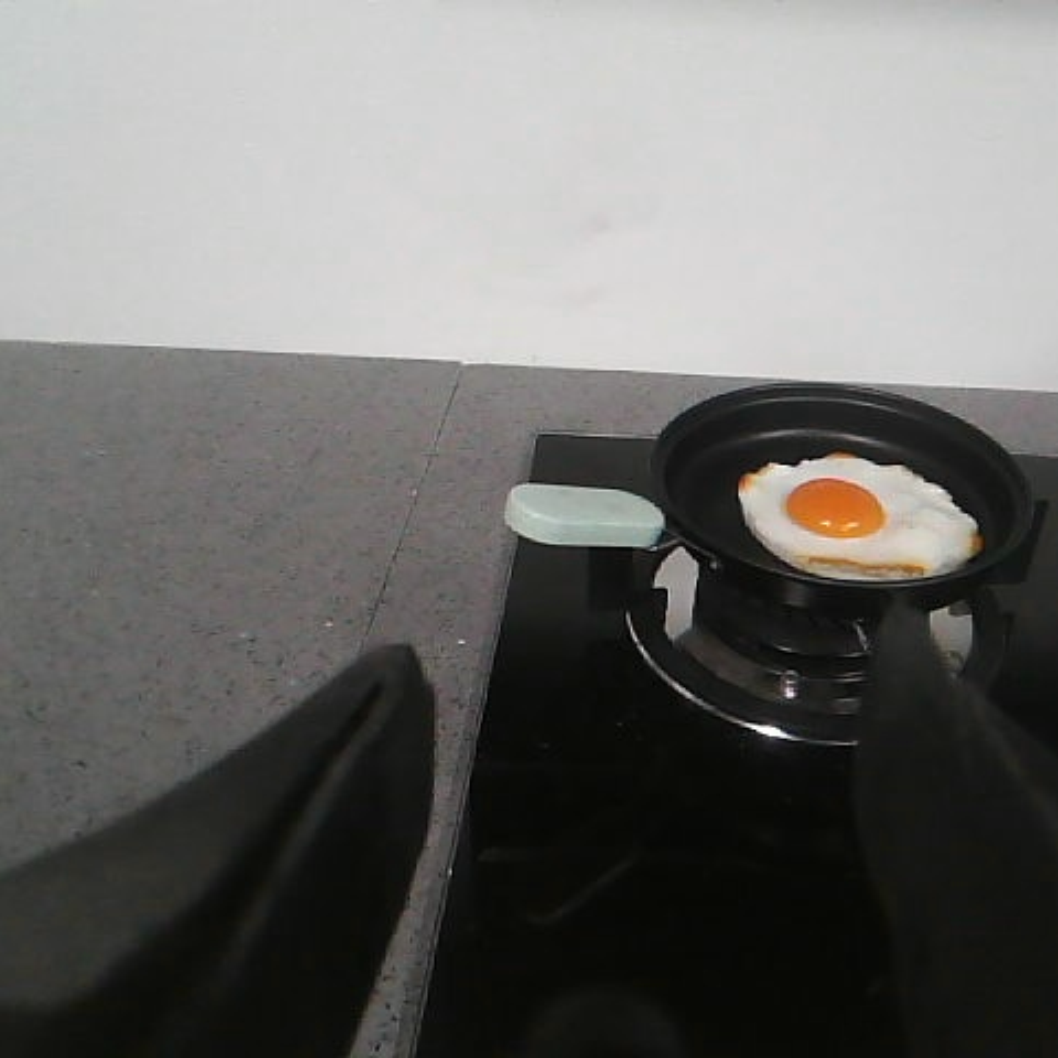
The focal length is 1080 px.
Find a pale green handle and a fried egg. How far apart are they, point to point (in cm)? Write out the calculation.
Pale green handle: pixel (567, 516), depth ≈ 39.0 cm
Fried egg: pixel (840, 516), depth ≈ 46.4 cm
Difference across the image ≈ 11.0 cm
Depth difference = 46.4 - 39.0 = 7.4 cm
Total distance = sqrt(difference across the image^2 + depth difference^2) = sqrt(11.0^2 + 7.4^2) = 13.3 cm
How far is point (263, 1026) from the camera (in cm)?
7.9
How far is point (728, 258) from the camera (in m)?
0.71
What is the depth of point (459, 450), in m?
0.65
